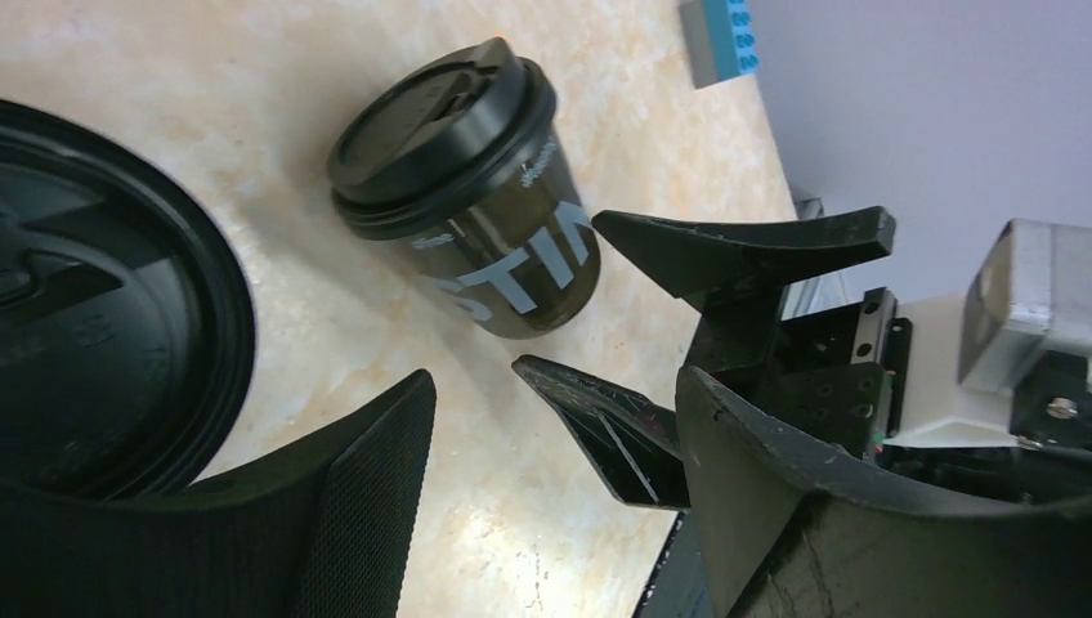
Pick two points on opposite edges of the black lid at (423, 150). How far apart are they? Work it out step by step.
Physical size ≈ 8.1 cm
Endpoints: (340, 209), (539, 69)
Apparent size = √((539 - 340)² + (209 - 69)²) = 243 px
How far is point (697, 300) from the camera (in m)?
0.277
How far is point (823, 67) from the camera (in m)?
0.557
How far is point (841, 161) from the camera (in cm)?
61.3
